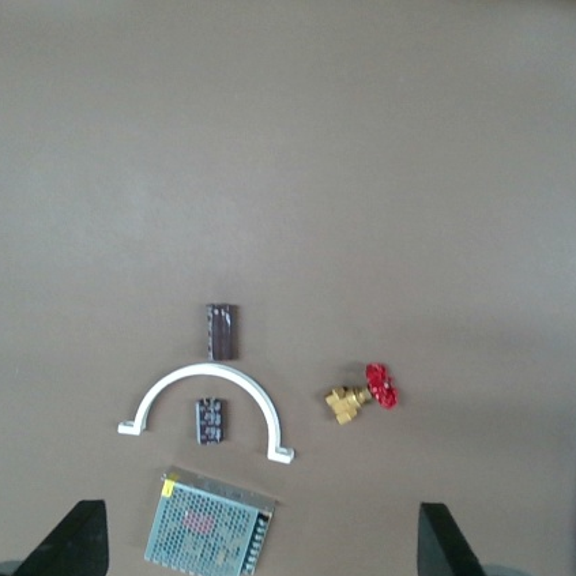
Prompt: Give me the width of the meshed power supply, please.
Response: approximately 0.125m

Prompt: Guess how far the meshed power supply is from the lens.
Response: approximately 0.586m

